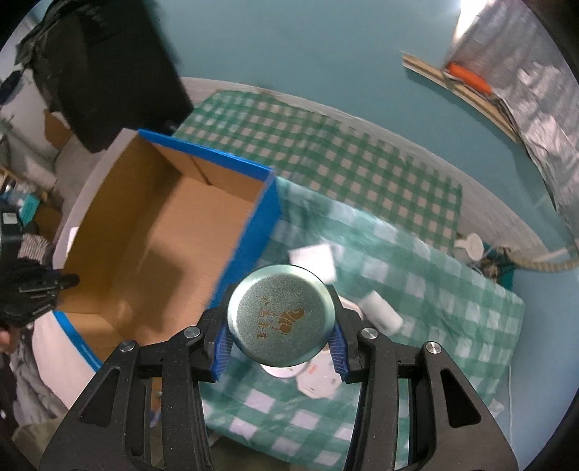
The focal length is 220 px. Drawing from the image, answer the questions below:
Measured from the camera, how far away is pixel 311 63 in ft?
1.879

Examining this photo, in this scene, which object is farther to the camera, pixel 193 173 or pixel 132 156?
pixel 193 173

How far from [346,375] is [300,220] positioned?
254mm

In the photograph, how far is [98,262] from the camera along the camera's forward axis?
0.264m

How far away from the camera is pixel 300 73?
2.082 ft

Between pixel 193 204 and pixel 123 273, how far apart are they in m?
0.171

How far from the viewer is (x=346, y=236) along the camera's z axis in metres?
0.297

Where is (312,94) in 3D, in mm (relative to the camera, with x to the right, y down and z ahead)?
(120, -521, 708)

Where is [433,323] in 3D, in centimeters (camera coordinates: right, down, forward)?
(22.3, 12.9, 25.0)

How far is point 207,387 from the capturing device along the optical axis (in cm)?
24.9

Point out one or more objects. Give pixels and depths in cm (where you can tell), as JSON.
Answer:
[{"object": "small white bottle", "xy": [382, 313], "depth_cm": 23.8}, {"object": "round green tin", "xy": [280, 315], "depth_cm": 8.4}, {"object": "green checked cloth", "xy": [416, 290], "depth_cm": 26.8}, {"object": "black bag", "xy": [109, 73]}]

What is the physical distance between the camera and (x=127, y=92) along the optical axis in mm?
665

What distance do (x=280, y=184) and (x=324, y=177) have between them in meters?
0.408

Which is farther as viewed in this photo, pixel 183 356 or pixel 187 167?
pixel 187 167

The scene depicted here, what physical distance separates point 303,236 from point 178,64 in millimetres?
1119

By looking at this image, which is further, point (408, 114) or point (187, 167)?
point (408, 114)

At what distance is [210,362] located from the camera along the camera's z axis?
6.5 cm

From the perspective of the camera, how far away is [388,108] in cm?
58.8
